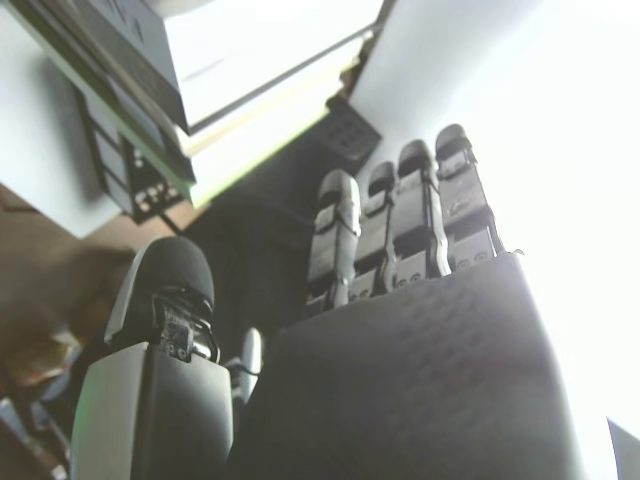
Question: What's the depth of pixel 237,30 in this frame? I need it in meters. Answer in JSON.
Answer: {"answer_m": 0.142}

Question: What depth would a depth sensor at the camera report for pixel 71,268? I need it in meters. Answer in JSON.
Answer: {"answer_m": 1.609}

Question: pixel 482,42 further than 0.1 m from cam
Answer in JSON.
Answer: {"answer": true}

